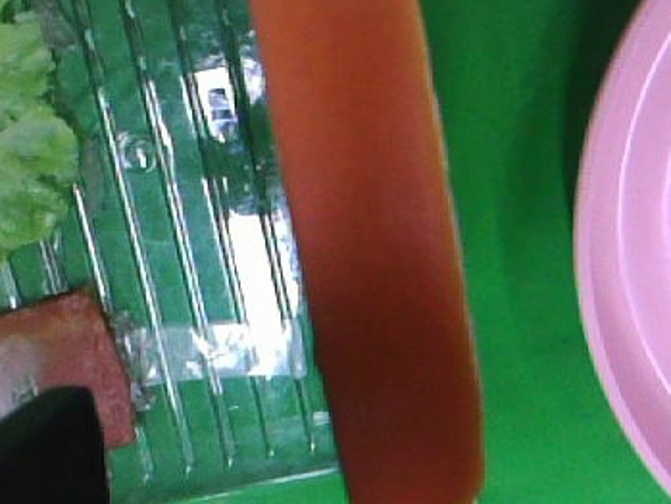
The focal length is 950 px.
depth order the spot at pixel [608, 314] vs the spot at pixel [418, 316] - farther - the spot at pixel [608, 314]
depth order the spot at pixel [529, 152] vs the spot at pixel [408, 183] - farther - the spot at pixel [529, 152]
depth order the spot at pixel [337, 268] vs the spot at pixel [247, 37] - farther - the spot at pixel [247, 37]
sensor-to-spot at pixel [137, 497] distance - 0.265m
